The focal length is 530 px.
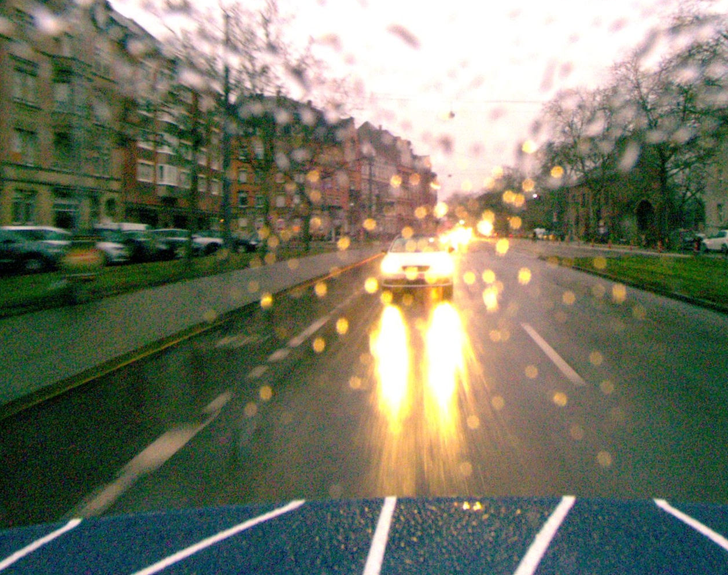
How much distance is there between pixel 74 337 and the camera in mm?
7936

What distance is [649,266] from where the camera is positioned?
18.4 metres

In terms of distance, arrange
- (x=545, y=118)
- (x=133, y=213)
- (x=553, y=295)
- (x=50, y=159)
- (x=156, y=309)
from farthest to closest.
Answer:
(x=545, y=118)
(x=133, y=213)
(x=50, y=159)
(x=553, y=295)
(x=156, y=309)

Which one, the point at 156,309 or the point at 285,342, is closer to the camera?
the point at 285,342

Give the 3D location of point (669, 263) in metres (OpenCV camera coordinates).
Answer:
(11.66, -0.94, 19.35)

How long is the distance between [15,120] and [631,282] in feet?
109

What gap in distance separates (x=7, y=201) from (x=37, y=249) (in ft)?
64.1

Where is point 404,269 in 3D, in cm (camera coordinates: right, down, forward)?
(102, -47, 1256)

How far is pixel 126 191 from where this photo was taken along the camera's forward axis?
40038 millimetres

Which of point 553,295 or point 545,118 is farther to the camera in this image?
point 545,118

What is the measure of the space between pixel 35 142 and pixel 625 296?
3390 cm

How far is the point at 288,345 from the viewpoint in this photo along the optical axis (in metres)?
7.91

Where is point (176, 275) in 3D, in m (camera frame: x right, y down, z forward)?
(-5.36, -0.43, 15.63)

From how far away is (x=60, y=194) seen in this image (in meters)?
34.0

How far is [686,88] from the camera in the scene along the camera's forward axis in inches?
1229

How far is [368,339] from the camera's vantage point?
8.13 metres

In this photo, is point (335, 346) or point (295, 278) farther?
point (295, 278)

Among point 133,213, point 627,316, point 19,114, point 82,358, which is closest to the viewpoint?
point 82,358

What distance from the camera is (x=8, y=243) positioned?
47.4ft

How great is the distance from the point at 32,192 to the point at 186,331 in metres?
29.8

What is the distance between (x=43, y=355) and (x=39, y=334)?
1375 mm

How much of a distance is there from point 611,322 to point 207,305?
7695 mm

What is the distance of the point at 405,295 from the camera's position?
521 inches
